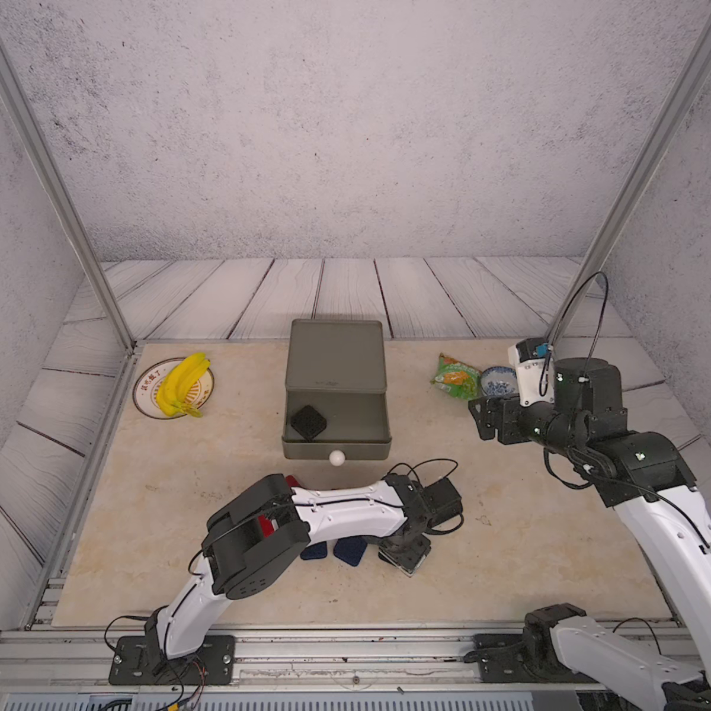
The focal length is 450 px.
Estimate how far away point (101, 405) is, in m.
1.154
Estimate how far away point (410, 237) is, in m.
1.046
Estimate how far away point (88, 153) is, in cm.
89.4
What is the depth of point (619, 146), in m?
0.886
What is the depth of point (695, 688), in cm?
46.3
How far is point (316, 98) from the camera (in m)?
0.825
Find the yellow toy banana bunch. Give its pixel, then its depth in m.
(173, 396), 1.051 m
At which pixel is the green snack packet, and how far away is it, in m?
(461, 380), 1.089 m
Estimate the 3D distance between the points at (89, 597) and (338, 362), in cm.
63.4
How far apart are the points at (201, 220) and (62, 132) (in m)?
0.296
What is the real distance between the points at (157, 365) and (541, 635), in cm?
98.5
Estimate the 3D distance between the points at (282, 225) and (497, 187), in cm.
46.9
